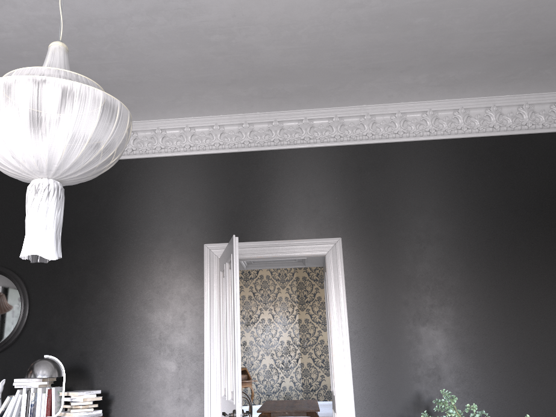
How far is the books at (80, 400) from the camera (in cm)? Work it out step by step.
Edges: (64, 400), (102, 400)
Physical size ≈ 34.8 cm
Apparent size = 102 - 64 = 38 px
Focal length ≈ 530 px
Depth = focal length × physical size / apparent size = 530 × 34.8 / 38 = 485.4 cm
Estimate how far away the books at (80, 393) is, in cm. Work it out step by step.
Edges: (64, 393), (101, 392)
Physical size ≈ 34.3 cm
Apparent size = √((101 - 64)² + (393 - 392)²) = 37 px
Depth = focal length × physical size / apparent size = 530 × 34.3 / 37 = 491.3 cm
